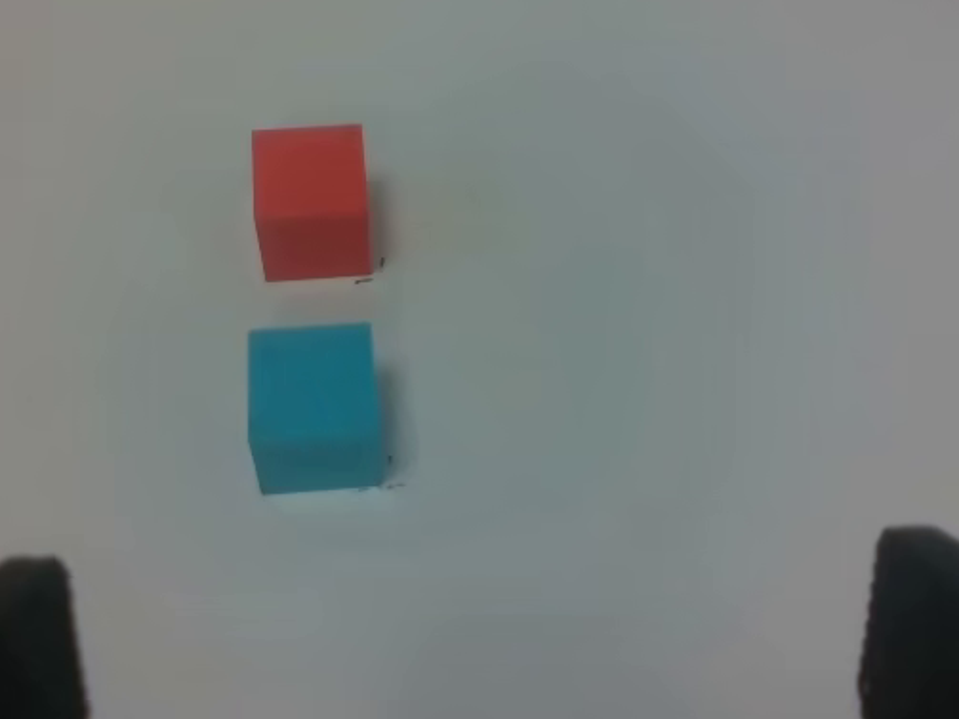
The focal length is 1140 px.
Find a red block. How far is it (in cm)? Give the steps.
Position in the image: (307, 199)
Edge pixels: (308, 128), (315, 279)
Apparent size = sqrt((315 - 308)^2 + (279 - 128)^2) = 151 px
True size: about 5.5 cm
Depth = focal length * true size / apparent size = 1140 * 5.5 / 151 = 41.5 cm
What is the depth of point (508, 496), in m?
0.383
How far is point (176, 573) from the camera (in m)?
0.368
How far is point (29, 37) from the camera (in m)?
0.502
